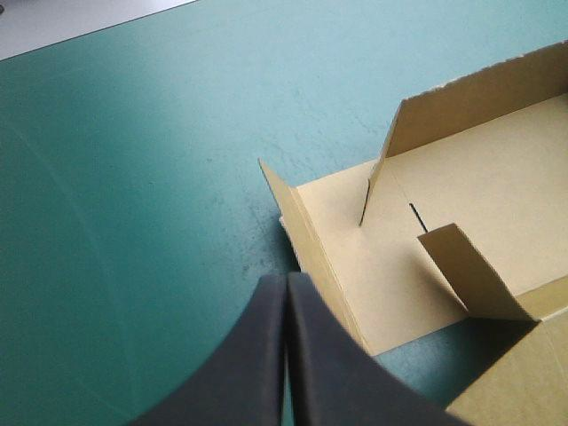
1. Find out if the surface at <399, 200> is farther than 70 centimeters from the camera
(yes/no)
no
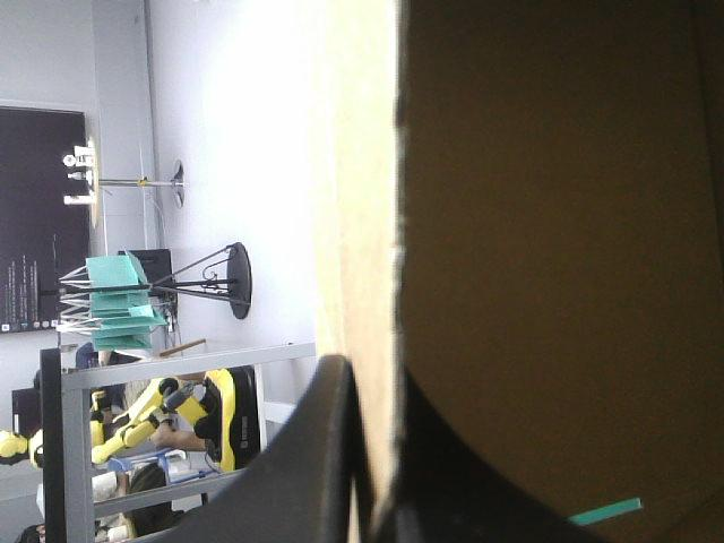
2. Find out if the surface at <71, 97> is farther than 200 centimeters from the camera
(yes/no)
yes
